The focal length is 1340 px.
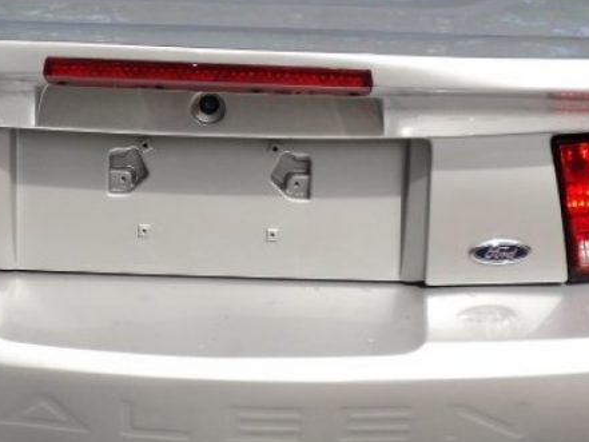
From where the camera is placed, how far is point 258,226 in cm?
233

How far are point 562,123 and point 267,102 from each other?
495mm

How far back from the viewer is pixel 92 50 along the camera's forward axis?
2.13 m

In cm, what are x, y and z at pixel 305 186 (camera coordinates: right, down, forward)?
(2, -6, 232)

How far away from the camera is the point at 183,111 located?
7.26ft

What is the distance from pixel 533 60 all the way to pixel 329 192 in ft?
1.36

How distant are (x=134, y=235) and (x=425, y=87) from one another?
574 mm

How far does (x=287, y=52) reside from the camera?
214 cm

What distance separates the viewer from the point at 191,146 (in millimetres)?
2284

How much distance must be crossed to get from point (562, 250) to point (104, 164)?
2.65 feet

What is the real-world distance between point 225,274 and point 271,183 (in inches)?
7.3

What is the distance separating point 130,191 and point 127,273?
150mm

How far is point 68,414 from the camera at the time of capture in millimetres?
2231

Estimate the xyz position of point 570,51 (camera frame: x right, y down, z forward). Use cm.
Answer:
(46, -28, 226)

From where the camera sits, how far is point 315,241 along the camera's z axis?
7.70ft

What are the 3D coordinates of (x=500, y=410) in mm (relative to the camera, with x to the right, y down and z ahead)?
(338, 311, 2256)

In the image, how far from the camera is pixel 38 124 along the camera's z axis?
7.22 ft

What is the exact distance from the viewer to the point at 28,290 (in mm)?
2324
